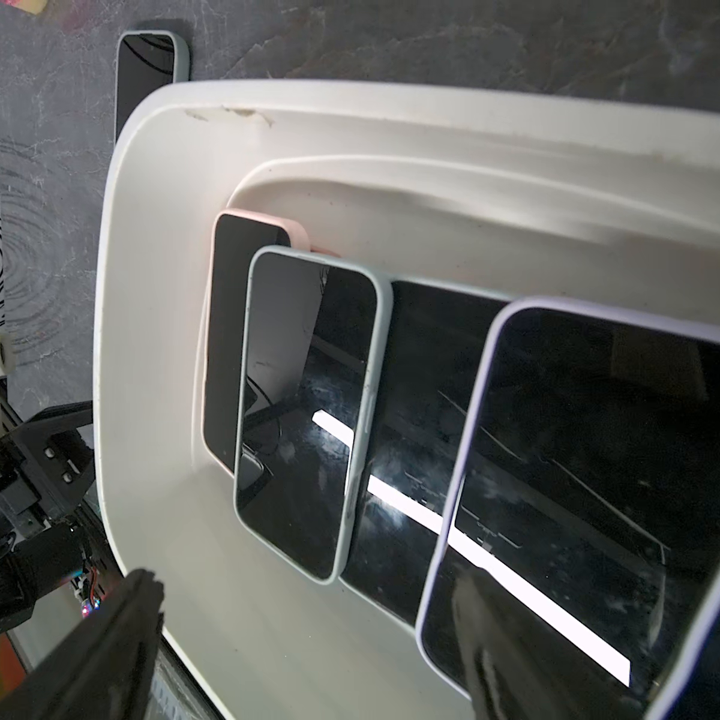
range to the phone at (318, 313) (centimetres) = 17.6
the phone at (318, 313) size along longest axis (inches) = 5.8
